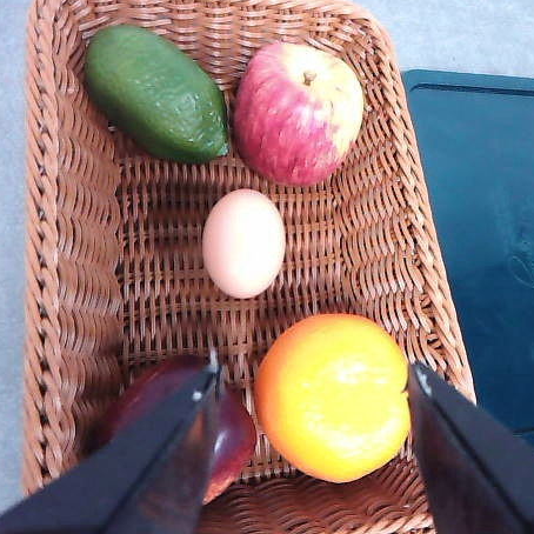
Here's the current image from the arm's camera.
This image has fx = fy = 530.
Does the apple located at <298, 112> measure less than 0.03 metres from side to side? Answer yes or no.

No

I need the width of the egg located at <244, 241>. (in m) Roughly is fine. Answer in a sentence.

It measures about 0.04 metres.

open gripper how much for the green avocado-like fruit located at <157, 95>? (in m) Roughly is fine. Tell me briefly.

Close to 0.05 metres.

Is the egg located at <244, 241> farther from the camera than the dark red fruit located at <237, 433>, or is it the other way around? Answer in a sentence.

The egg is more distant.

